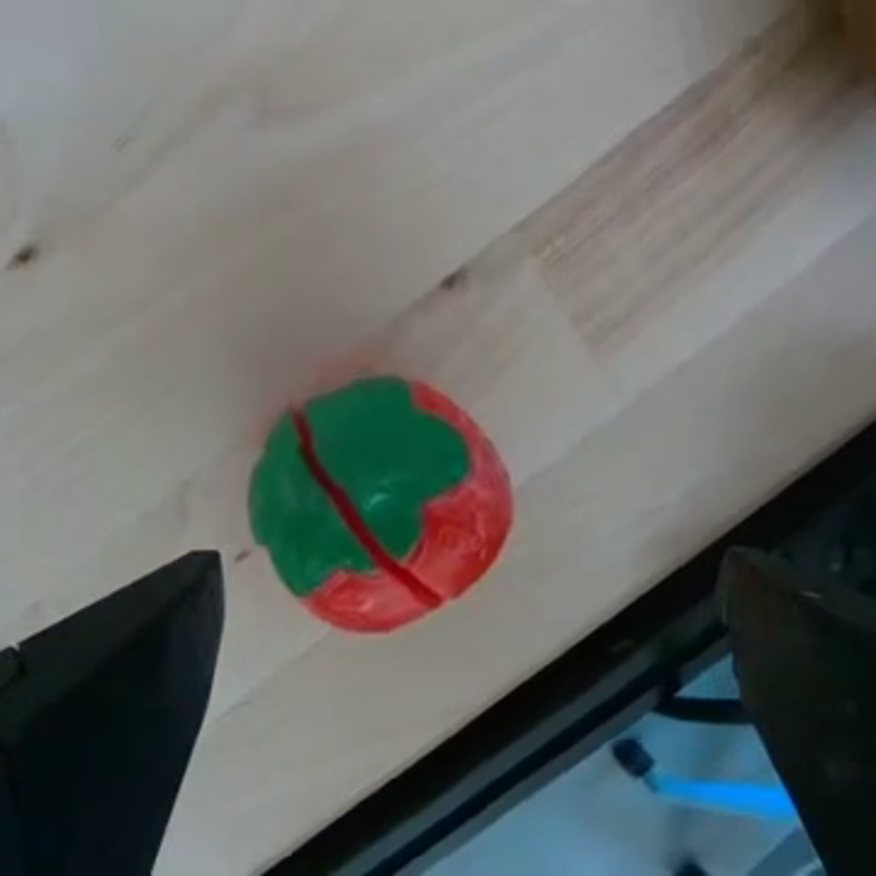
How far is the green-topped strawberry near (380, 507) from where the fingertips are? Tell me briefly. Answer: The green-topped strawberry near (380, 507) lies roughly 0.6in from the fingertips.
